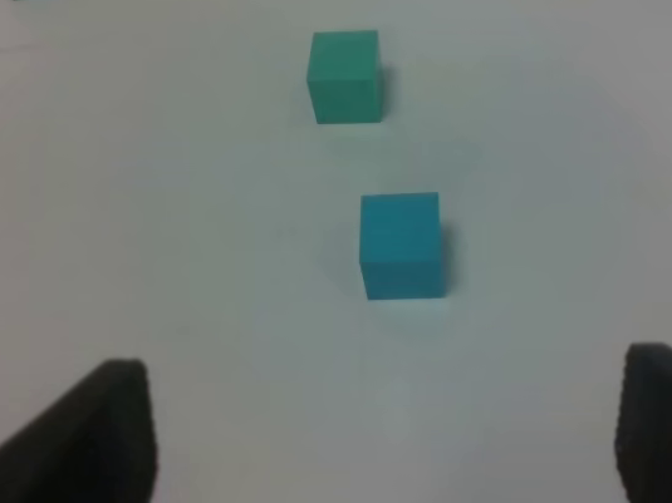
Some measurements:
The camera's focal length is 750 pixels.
Input: Does the teal-green cube at (343, 77) need to move down or up in the image so that it reaches the blue cube at (402, 233)?
Output: down
Input: In the frame, is the blue cube at (402, 233) right or left of the jaws?
Output: right
Input: Assess: does a 800 mm forward motion of the gripper leave the fingertips short of the teal-green cube at (343, 77)? Reply YES or NO.
Output: NO
